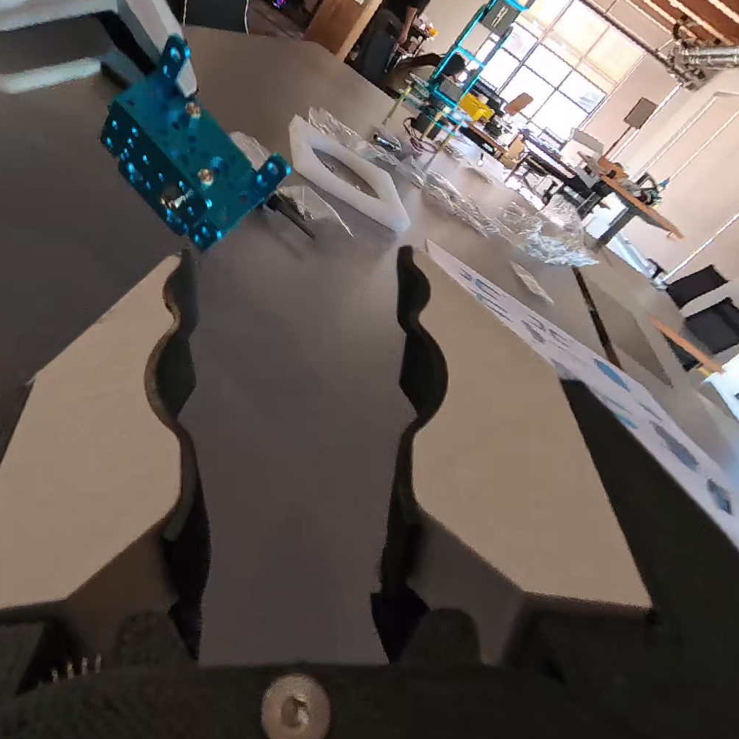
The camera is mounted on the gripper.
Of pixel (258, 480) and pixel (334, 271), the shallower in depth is pixel (258, 480).
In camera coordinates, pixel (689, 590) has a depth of 7.1 cm.
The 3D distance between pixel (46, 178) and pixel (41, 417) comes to 21.9 cm.
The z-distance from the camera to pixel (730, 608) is 7.0 cm.
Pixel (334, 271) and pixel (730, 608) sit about 32.6 cm from each other.
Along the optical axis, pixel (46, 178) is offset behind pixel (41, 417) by 16.7 cm.
